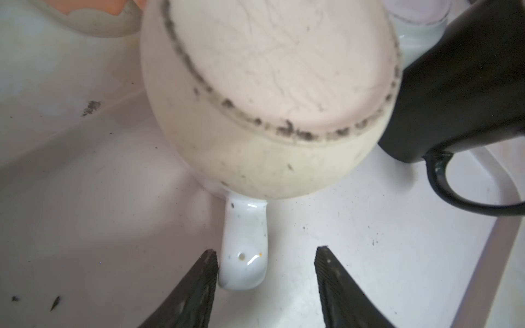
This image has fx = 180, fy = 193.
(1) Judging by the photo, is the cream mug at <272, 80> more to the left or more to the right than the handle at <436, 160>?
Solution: left
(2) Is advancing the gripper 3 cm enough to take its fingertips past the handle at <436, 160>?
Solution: Nope
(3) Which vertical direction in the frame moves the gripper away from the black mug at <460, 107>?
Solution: down
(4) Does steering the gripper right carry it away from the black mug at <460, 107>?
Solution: Nope
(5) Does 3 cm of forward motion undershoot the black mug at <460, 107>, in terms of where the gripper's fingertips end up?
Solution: Yep
